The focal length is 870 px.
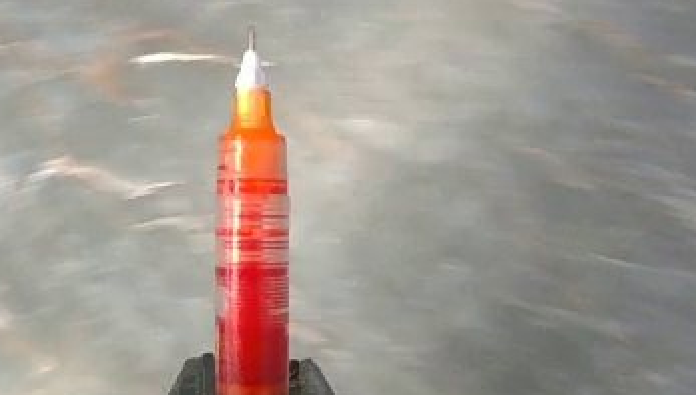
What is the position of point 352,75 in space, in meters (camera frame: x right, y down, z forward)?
(0.000, -0.027, 0.200)

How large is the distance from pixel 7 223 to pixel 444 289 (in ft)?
0.410

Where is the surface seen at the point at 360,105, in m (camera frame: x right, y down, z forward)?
(0.002, -0.020, 0.199)

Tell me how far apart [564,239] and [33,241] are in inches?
5.52

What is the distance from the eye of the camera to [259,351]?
109mm

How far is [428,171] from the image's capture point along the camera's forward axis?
0.636 feet

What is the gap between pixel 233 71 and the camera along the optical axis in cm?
21.0

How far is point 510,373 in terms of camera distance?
18.8 centimetres

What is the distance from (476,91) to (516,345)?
0.055 m

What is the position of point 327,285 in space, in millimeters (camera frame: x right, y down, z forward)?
(-5, 21, 202)

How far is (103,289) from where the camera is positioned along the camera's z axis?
225 millimetres

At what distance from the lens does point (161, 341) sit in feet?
0.718

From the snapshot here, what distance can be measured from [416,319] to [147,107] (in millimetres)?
86

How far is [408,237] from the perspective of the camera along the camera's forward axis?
0.642ft

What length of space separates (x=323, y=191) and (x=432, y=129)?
0.029 meters

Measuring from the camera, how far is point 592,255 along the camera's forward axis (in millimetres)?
182

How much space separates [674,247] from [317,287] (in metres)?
0.077

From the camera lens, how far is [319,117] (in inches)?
7.98
